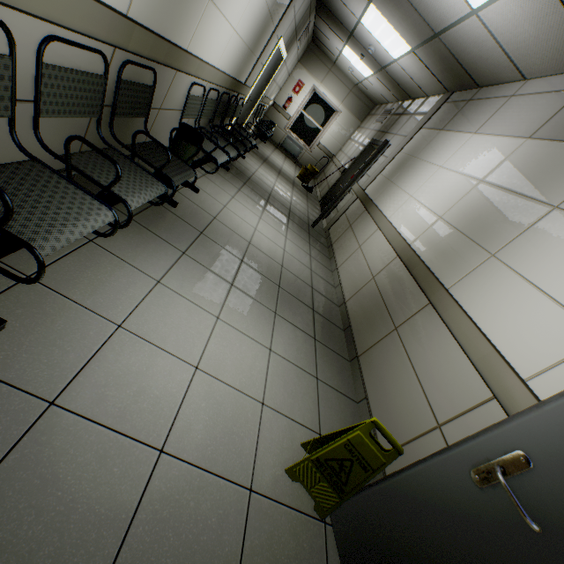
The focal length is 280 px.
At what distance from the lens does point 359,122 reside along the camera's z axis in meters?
10.5

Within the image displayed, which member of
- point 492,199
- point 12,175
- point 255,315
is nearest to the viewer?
point 12,175

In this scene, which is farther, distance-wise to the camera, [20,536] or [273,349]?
[273,349]

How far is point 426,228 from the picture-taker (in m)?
3.24

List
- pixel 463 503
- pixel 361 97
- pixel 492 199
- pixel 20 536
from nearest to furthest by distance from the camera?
pixel 20 536
pixel 463 503
pixel 492 199
pixel 361 97

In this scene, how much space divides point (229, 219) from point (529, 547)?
11.3 ft

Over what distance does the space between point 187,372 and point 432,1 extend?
192 inches

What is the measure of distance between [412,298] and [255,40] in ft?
14.0

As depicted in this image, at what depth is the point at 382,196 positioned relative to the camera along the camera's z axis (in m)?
4.85

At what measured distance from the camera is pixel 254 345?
2201mm

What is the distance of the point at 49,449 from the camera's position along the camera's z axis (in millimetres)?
1064

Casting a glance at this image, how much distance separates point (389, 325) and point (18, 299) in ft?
9.13

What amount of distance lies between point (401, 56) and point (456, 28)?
7.08 feet

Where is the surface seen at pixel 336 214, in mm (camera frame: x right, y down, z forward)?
(1243, -1546, 6469)

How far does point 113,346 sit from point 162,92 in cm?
242

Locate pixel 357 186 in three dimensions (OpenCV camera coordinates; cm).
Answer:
(166, -210, 621)

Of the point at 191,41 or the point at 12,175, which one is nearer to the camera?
the point at 12,175

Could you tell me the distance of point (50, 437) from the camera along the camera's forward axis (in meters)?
1.09

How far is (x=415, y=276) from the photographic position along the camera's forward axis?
2.85m

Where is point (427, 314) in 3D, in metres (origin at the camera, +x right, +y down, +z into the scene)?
(1.29, 0.28, 2.49)

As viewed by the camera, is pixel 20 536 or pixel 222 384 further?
pixel 222 384

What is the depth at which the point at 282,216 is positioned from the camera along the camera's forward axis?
16.8 ft

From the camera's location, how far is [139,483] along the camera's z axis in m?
1.17
